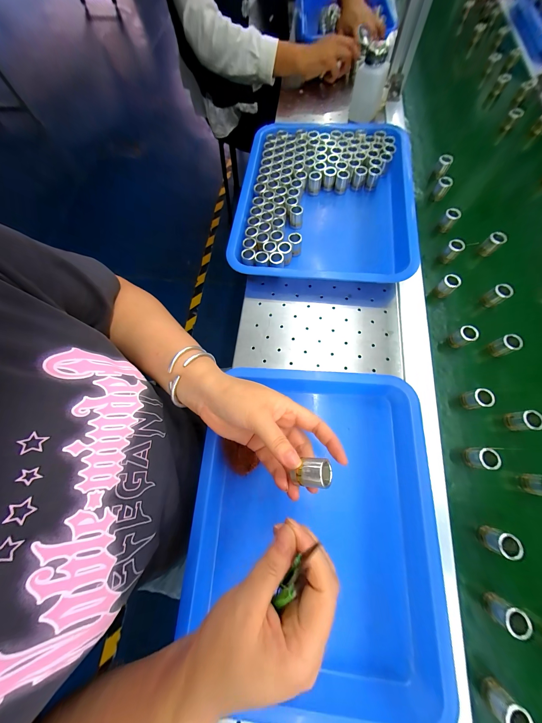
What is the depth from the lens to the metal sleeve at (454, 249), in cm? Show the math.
Opposite edges: (440, 261), (462, 240)
Physical span across the line of sight ≈ 5.1 cm
Span in the image = √((462 − 440)² + (261 − 240)²) = 30 px
Focal length ≈ 240 px
Distance = focal length × physical span ÷ span in the image = 240 × 5.1 ÷ 30 = 40.8 cm
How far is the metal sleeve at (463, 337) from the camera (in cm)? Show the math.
Opposite edges: (446, 343), (478, 329)
Physical span across the line of sight ≈ 5.0 cm
Span in the image = √((478 − 446)² + (343 − 329)²) = 35 px
Distance = focal length × physical span ÷ span in the image = 240 × 5.0 ÷ 35 = 34.3 cm
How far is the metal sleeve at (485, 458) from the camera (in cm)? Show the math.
Opposite edges: (464, 459), (501, 459)
Physical span across the line of sight ≈ 4.6 cm
Span in the image = 501 − 464 = 37 px
Distance = focal length × physical span ÷ span in the image = 240 × 4.6 ÷ 37 = 29.8 cm
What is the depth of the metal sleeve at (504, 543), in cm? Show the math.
Opposite edges: (478, 529), (524, 555)
Physical span across the line of sight ≈ 5.8 cm
Span in the image = √((524 − 478)² + (555 − 529)²) = 53 px
Distance = focal length × physical span ÷ span in the image = 240 × 5.8 ÷ 53 = 26.3 cm
